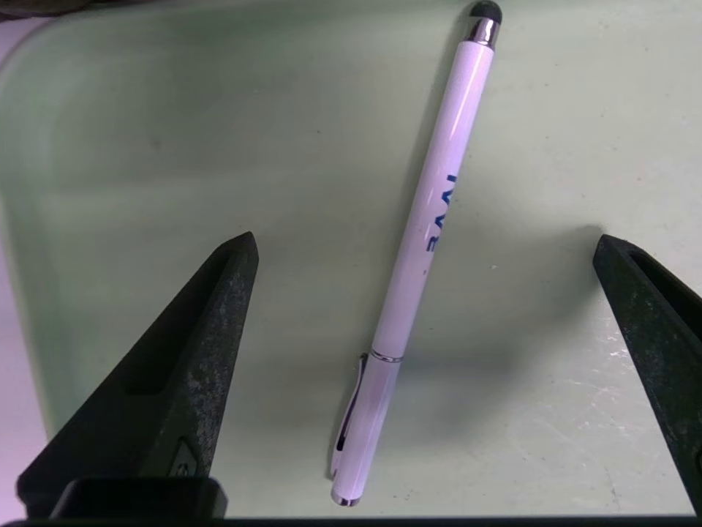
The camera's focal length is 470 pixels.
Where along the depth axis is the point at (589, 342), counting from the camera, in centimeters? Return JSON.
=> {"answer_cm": 12}
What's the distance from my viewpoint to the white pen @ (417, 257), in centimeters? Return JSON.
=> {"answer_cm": 13}
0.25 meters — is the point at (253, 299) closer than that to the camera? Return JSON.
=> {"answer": true}
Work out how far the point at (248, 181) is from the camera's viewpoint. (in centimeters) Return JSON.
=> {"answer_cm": 13}
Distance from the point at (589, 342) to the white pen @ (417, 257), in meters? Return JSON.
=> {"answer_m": 0.05}
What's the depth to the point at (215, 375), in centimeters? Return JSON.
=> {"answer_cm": 9}
